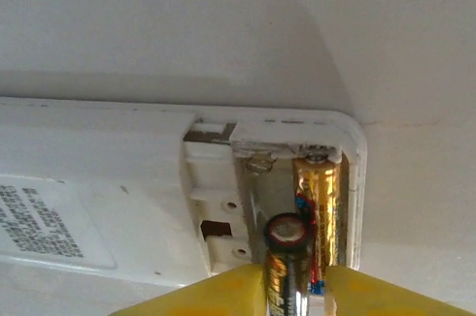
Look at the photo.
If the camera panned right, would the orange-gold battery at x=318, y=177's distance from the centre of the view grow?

No

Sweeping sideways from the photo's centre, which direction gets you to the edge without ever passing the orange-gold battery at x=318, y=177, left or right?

Left

